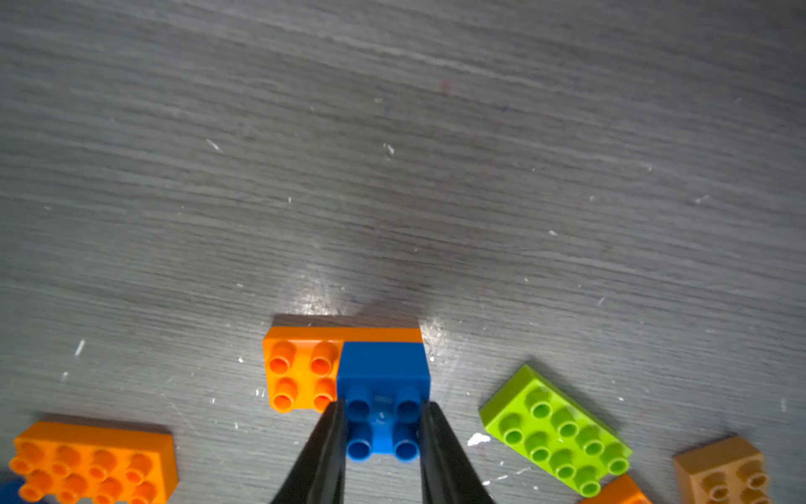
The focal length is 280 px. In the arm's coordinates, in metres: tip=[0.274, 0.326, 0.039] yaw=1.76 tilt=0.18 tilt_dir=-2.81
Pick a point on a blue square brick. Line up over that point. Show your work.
Blue square brick: at (383, 370)
Spot straight below the gripper: (393, 414)
Error right in the image ≈ -0.002 m
Error up in the image ≈ 0.014 m
Image right, in the arm's axes = (cos(yaw), sin(yaw)) = (cos(1.76), sin(1.76)) = (-0.188, 0.982)
Image up, in the arm's axes = (-sin(yaw), cos(yaw)) = (-0.982, -0.188)
Move = error right × image right + error up × image up = -0.002 × (-0.188, 0.982) + 0.014 × (-0.982, -0.188) = (-0.013, -0.005) m
Target = tip + move = (0.274, 0.326) + (-0.013, -0.005) = (0.261, 0.321) m
Length of the move = √((-0.013)² + (-0.005)²) = 0.014 m
Already lined up (within 0.02 m)? 0.014 < 0.02, so yes
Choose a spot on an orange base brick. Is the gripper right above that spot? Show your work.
Orange base brick: at (301, 374)
Spot straight below the gripper: (393, 414)
Error right in the image ≈ -0.036 m
Error up in the image ≈ 0.001 m
Image right, in the arm's axes = (cos(yaw), sin(yaw)) = (cos(1.76), sin(1.76)) = (-0.188, 0.982)
Image up, in the arm's axes = (-sin(yaw), cos(yaw)) = (-0.982, -0.188)
Move = error right × image right + error up × image up = -0.036 × (-0.188, 0.982) + 0.001 × (-0.982, -0.188) = (0.006, -0.036) m
Target = tip + move = (0.274, 0.326) + (0.006, -0.036) = (0.280, 0.290) m
Length of the move = √(0.006² + (-0.036)²) = 0.036 m
Lined up (within 0.02 m)? 0.036 ≥ 0.02, so no
